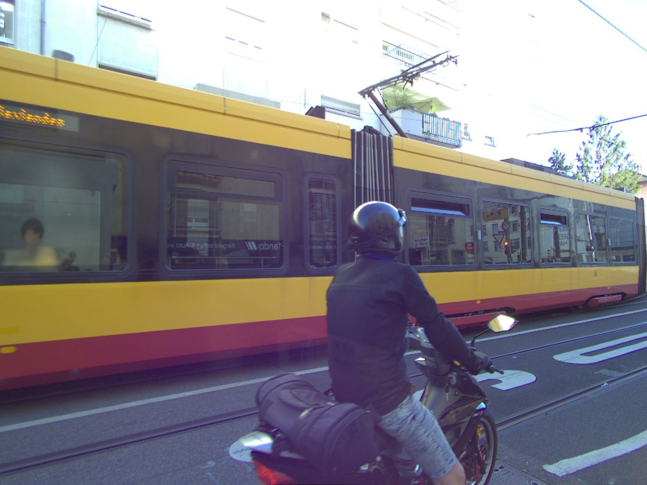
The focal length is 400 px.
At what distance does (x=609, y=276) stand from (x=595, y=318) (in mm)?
2717

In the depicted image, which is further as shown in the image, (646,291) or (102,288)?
(646,291)

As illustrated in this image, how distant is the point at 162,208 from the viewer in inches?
164

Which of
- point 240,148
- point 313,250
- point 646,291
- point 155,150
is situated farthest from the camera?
point 646,291

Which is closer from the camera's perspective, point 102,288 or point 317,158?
point 102,288

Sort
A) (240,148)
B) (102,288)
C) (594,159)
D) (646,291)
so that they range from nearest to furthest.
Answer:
(102,288)
(240,148)
(646,291)
(594,159)

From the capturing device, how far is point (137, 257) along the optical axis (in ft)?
13.4

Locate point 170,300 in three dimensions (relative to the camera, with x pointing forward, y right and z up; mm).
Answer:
(4241, -1643, -595)

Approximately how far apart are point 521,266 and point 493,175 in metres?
1.96

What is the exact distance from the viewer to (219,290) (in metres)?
4.54

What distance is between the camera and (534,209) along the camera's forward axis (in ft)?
28.8

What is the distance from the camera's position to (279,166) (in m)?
5.06

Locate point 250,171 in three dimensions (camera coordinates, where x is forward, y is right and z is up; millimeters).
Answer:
(4807, -894, 826)

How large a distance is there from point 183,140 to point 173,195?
24.1 inches

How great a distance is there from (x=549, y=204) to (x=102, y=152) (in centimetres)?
906

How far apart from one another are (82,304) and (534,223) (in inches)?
336

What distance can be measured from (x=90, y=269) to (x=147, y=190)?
9.04 ft

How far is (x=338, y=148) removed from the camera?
18.4 feet

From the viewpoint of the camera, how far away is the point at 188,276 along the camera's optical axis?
426 cm

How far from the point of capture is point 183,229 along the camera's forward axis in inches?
172

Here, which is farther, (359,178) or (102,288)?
(359,178)

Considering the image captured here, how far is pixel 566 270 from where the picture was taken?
955 centimetres

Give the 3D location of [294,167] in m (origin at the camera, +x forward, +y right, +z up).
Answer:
(5.12, -0.38, 0.92)
